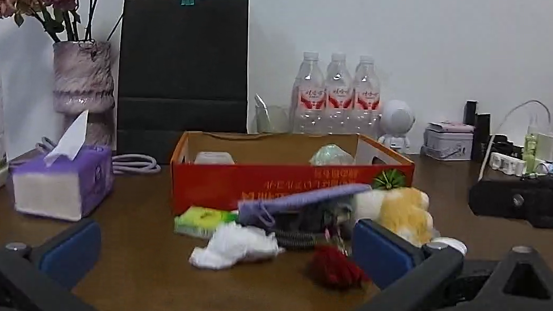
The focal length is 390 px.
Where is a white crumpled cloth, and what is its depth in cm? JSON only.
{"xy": [234, 247], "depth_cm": 36.3}
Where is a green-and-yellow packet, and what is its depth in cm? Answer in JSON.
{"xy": [203, 221], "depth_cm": 43.0}
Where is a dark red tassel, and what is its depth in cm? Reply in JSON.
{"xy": [335, 268], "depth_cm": 31.1}
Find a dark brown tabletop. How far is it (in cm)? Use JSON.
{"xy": [134, 279], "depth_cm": 33.6}
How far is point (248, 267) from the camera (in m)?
0.37
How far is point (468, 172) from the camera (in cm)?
69.8
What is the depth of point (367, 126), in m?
0.82
